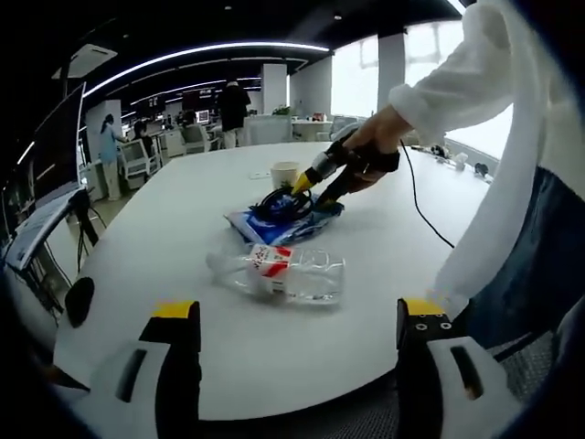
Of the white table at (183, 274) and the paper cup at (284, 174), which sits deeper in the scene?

the paper cup

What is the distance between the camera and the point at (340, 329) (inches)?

~7.3 inches

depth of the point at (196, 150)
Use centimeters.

~248.5 centimeters

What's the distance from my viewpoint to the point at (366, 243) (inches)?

~12.5 inches

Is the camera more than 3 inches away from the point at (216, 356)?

yes

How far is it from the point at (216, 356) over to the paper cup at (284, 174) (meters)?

~0.361 meters

